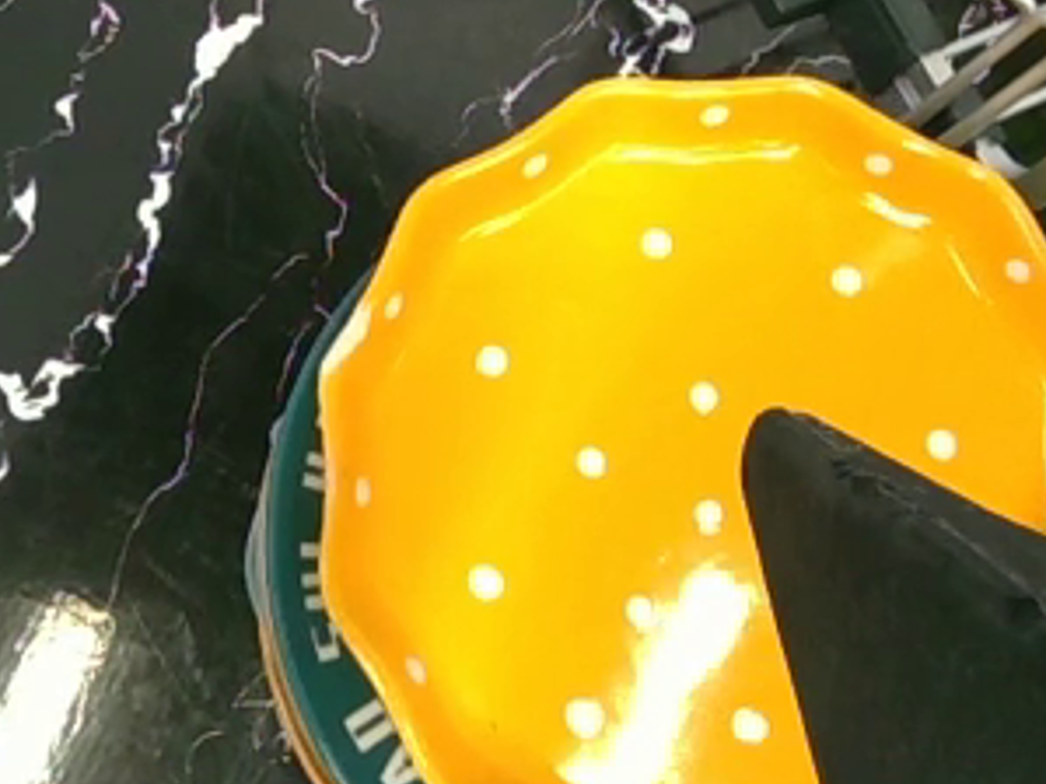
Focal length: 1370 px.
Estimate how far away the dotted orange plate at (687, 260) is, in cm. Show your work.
True size ≈ 19.4 cm
Edge pixels: (429, 781), (975, 166)
Size in the image = √((975 − 429)² + (781 − 166)²) = 822 px
Depth = focal length × true size ÷ size in the image = 1370 × 19.4 ÷ 822 = 32.3 cm
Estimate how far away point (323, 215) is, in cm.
42.3
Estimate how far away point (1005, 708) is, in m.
0.093
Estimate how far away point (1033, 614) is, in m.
0.089
